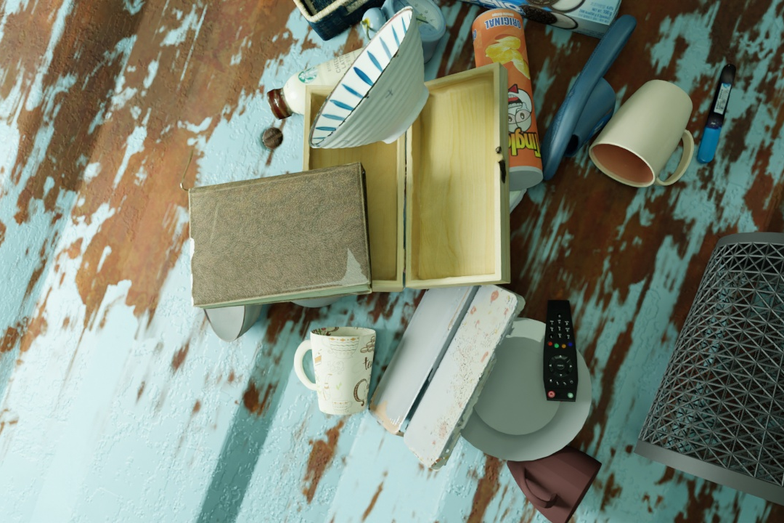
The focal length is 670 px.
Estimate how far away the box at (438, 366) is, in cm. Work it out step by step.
Edge pixels: (495, 285), (411, 452)
True size across the line of sight ≈ 21.9 cm
Size in the image = √((495 - 411)² + (452 - 285)²) = 187 px
Depth = focal length × true size / size in the image = 670 × 21.9 / 187 = 78.5 cm
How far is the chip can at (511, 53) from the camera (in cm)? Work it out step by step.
Edge pixels: (494, 9), (519, 190)
True size across the line of sight ≈ 21.9 cm
Size in the image = √((519 - 494)² + (190 - 9)²) = 183 px
Depth = focal length × true size / size in the image = 670 × 21.9 / 183 = 80.2 cm
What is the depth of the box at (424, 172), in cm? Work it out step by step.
Edge pixels: (431, 80), (431, 288)
True size across the line of sight ≈ 24.4 cm
Size in the image = 288 - 80 = 208 px
Depth = focal length × true size / size in the image = 670 × 24.4 / 208 = 78.6 cm
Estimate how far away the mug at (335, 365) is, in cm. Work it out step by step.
Edge pixels: (335, 327), (335, 415)
True size across the line of sight ≈ 11.1 cm
Size in the image = 415 - 327 = 88 px
Depth = focal length × true size / size in the image = 670 × 11.1 / 88 = 84.5 cm
